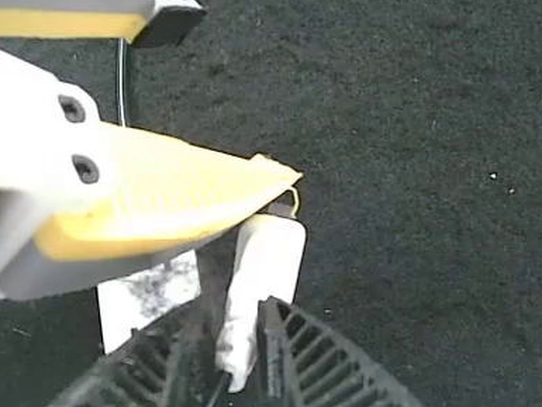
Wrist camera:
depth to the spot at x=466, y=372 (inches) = 8.4
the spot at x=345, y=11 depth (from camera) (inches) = 9.3
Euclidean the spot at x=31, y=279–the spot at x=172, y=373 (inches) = 1.1
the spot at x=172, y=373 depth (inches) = 4.1
